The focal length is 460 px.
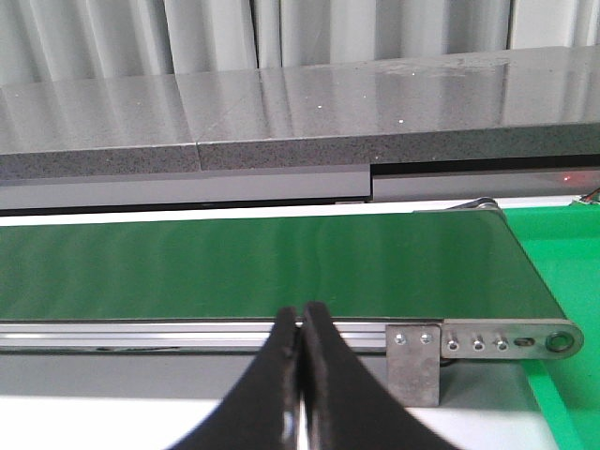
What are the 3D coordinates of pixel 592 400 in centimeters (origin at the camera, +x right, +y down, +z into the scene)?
(19.5, 12.3, 30.6)

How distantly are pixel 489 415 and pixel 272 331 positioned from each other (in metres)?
0.271

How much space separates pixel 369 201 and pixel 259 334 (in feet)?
1.164

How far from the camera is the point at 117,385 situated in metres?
0.363

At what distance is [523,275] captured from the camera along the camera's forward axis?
12.78 inches

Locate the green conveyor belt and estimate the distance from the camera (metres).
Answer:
[263,267], 0.362 metres

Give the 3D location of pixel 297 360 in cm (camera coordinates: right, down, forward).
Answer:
(0.0, 2.8, 8.7)

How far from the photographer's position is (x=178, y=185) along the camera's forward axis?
0.641 metres

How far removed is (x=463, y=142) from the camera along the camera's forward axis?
0.560 metres

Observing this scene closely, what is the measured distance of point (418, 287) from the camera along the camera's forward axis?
32.2 centimetres

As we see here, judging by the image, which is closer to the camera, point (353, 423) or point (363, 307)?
point (353, 423)

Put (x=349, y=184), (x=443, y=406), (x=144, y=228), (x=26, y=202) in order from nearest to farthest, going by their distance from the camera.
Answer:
(x=443, y=406)
(x=144, y=228)
(x=349, y=184)
(x=26, y=202)

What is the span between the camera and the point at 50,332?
1.076 feet

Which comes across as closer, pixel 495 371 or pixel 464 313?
pixel 464 313

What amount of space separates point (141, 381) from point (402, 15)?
107.5 centimetres

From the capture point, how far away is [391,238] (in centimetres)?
38.6

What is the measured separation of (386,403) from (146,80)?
1186 millimetres

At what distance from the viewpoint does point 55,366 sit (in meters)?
0.389
